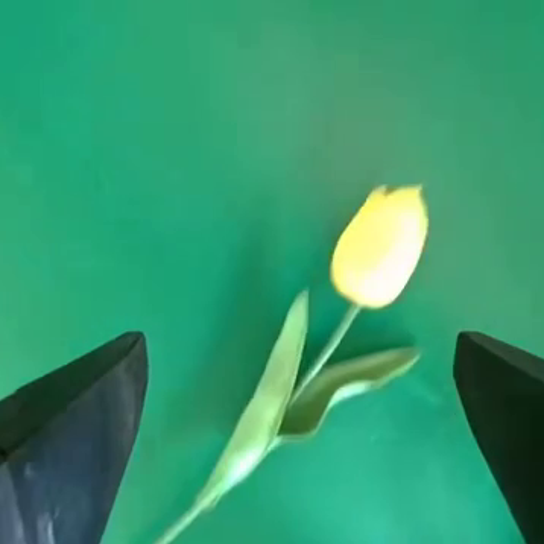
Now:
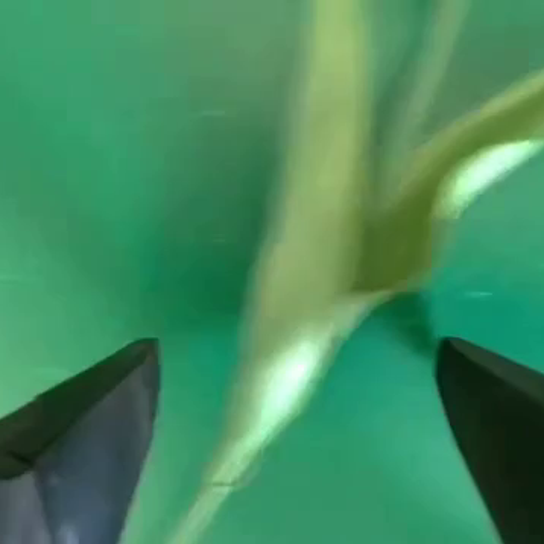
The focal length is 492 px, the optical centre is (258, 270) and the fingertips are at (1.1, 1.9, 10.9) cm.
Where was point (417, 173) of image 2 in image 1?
[319, 386]
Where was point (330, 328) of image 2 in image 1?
[265, 445]
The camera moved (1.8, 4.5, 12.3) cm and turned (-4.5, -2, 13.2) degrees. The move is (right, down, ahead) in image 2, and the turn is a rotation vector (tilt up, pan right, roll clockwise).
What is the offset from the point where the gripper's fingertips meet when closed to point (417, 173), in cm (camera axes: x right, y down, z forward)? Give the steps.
Same point in image 1: (319, 386)
Lens distortion: small
Without the rotation = (319, 386) rotated by (4.5, 2, -13.2) degrees = (356, 328)
Disparity in y = 328 - 173 = 155 px
Pixels from centre = 328 - 270 = 58 px
Depth = (focal length × move down - pixels from centre × move ahead) / disparity = (492 × 4.5 - 58 × 12.3) / 155 = (2214 - 713.4) / 155 = 1500.6 / 155 = 9.7 cm
Right of the camera = (x - centre x) × depth / focal length = (417 - 258) × 9.7 / 492 = 3.1 cm
Down from the camera = (y - centre y) × depth / focal length = (173 - 270) × 9.7 / 492 = -1.9 cm
From the fingertips = (right, down, depth) - fingertips = (3.1, -1.9, 9.7) - (1.1, 1.9, 10.9) = (2.0, -3.8, -1.2) cm
Would the fingertips close on that exact spot? no
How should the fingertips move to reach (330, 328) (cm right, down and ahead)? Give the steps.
Same point in image 1: (265, 445)
Lens distortion: small
Without the rotation = (265, 445) rotated by (4.5, 2, -13.2) degrees = (316, 395)
Disparity in y = 395 - 328 = 67 px
Pixels from centre = 395 - 270 = 125 px
Depth = (focal length × move down - pixels from centre × move ahead) / disparity = (492 × 4.5 - 125 × 12.3) / 67 = (2214 - 1537.5) / 67 = 676.5 / 67 = 10.1 cm
Right of the camera = (x - centre x) × depth / focal length = (330 - 258) × 10.1 / 492 = 1.5 cm
Down from the camera = (y - centre y) × depth / focal length = (328 - 270) × 10.1 / 492 = 1.2 cm
From the fingertips = (right, down, depth) - fingertips = (1.5, 1.2, 10.1) - (1.1, 1.9, 10.9) = (0.4, -0.7, -0.8) cm
Would the fingertips close on that exact spot? yes
